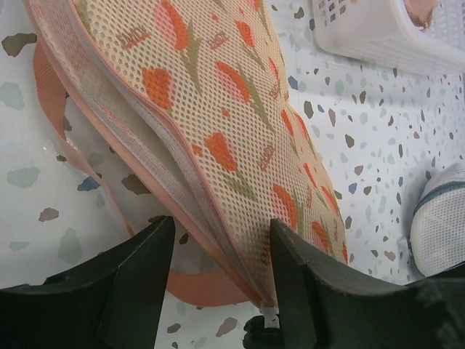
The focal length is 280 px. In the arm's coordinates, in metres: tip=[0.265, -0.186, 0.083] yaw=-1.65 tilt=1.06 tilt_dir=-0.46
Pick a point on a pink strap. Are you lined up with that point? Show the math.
Pink strap: pixel (211, 289)
Going straight down, the gripper lands at: (221, 223)
Error right in the picture: about 0.032 m (measured parallel to the ground, though from here the point appears left of the landing spot)
Error up in the picture: about -0.054 m
Picture right, in the arm's axes = (cos(yaw), sin(yaw)) = (cos(-1.65), sin(-1.65)) = (-0.079, -0.997)
Picture up, in the arm's axes = (-sin(yaw), cos(yaw)) = (0.997, -0.079)
Move = error right * picture right + error up * picture up = 0.032 * (-0.079, -0.997) + (-0.054) * (0.997, -0.079) = (-0.056, -0.028) m
Target = tip + move = (0.265, -0.186) + (-0.056, -0.028) = (0.209, -0.214) m
Length of the move = sqrt((-0.056)^2 + (-0.028)^2) = 0.063 m
Lined up (within 0.02 m)? 0.063 >= 0.02, so no
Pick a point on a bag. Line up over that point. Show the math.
Bag: pixel (178, 80)
Going straight down, the gripper lands at: (221, 223)
Error right in the picture: about -0.025 m
Error up in the picture: about 0.073 m
Picture right, in the arm's axes = (cos(yaw), sin(yaw)) = (cos(-1.65), sin(-1.65)) = (-0.079, -0.997)
Picture up, in the arm's axes = (-sin(yaw), cos(yaw)) = (0.997, -0.079)
Move = error right * picture right + error up * picture up = -0.025 * (-0.079, -0.997) + 0.073 * (0.997, -0.079) = (0.075, 0.019) m
Target = tip + move = (0.265, -0.186) + (0.075, 0.019) = (0.340, -0.167) m
Length of the move = sqrt(0.075^2 + 0.019^2) = 0.077 m
Lined up before moving (within 0.02 m)? 0.077 >= 0.02, so no
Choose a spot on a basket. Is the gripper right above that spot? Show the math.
Basket: pixel (372, 30)
Going straight down, the gripper lands at: (221, 223)
Error right in the picture: about 0.152 m
Error up in the picture: about 0.165 m
Picture right, in the arm's axes = (cos(yaw), sin(yaw)) = (cos(-1.65), sin(-1.65)) = (-0.079, -0.997)
Picture up, in the arm's axes = (-sin(yaw), cos(yaw)) = (0.997, -0.079)
Move = error right * picture right + error up * picture up = 0.152 * (-0.079, -0.997) + 0.165 * (0.997, -0.079) = (0.152, -0.165) m
Target = tip + move = (0.265, -0.186) + (0.152, -0.165) = (0.417, -0.351) m
Length of the move = sqrt(0.152^2 + (-0.165)^2) = 0.224 m
Lined up (within 0.02 m)? 0.224 >= 0.02, so no
